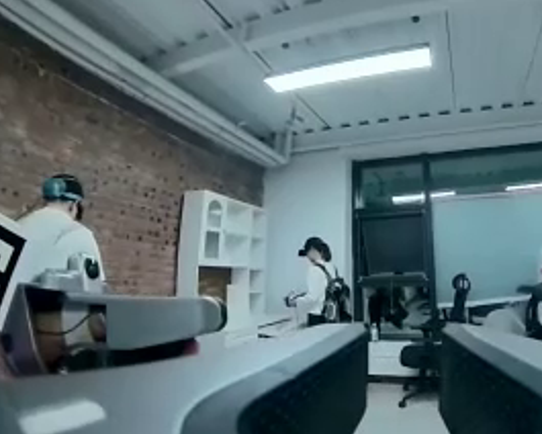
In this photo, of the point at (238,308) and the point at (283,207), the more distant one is the point at (283,207).
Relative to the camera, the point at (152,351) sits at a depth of 0.2 m.
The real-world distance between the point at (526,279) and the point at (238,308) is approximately 3.0 m.
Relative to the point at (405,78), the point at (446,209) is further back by 0.7 m.
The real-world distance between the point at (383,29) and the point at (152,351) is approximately 2.3 m.
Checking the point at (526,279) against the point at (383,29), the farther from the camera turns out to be the point at (526,279).
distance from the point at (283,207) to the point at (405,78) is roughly 2.1 m
